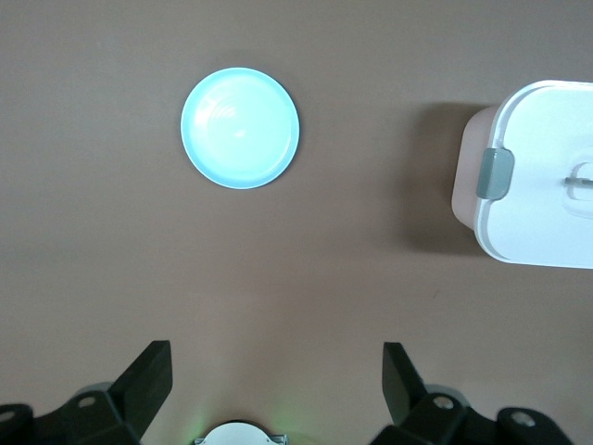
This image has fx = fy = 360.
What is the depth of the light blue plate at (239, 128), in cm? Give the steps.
Physical size ≈ 18.4 cm
Opposite edges: (240, 68), (240, 188)
Size in pixels = 188 - 68 = 120 px
Distance from the camera = focal length · physical size / size in pixels = 360 · 18.4 / 120 = 55.2 cm
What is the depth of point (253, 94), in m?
0.562
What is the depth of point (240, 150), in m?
0.584
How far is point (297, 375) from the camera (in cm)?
69.5
